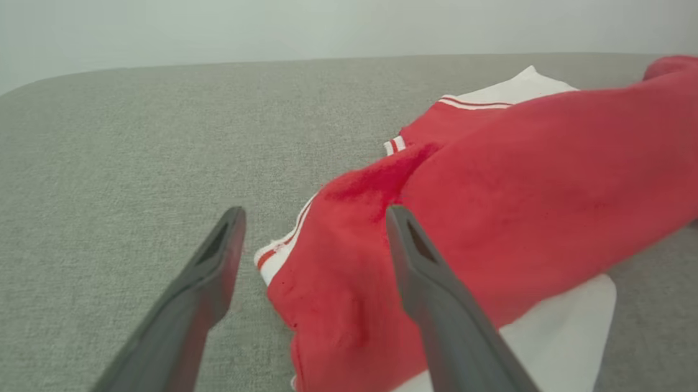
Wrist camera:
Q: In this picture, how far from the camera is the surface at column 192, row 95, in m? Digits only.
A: 0.312
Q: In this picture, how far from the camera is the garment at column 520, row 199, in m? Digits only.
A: 0.166
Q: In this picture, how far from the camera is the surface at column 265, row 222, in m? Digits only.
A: 0.198
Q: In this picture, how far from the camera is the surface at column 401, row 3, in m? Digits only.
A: 0.536
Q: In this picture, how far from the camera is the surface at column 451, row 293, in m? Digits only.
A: 0.079
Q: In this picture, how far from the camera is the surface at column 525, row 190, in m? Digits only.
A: 0.167
